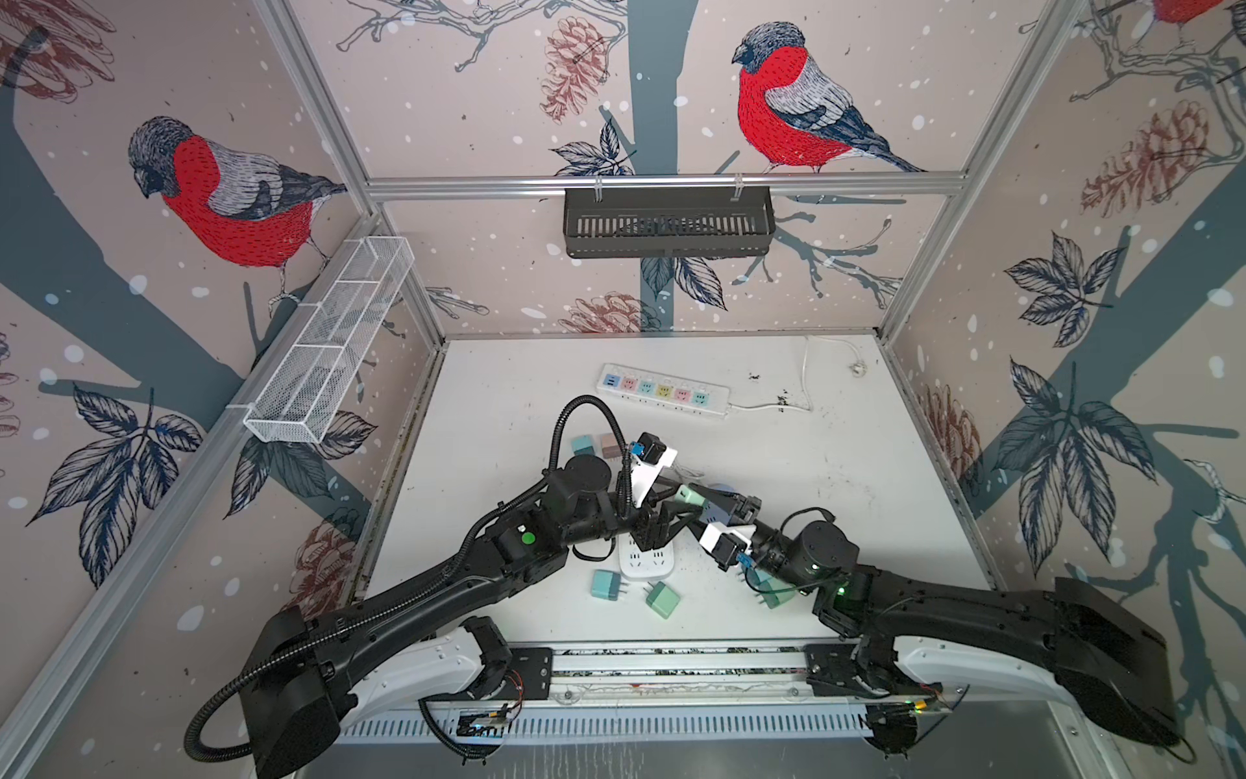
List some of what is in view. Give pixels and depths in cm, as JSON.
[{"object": "white wire mesh basket", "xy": [316, 378], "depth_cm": 74.5}, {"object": "white power strip cable", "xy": [830, 339], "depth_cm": 120.0}, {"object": "teal charger", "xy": [607, 585], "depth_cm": 82.0}, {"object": "long white power strip", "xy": [660, 389], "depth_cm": 108.8}]
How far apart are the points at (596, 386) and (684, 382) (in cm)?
20.7
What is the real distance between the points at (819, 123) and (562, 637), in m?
1.031
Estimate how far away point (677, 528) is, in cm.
64.9
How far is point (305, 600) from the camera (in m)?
0.798
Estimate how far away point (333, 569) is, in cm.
87.1
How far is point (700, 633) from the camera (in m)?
0.789
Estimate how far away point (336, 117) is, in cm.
83.9
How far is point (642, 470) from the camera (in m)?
0.617
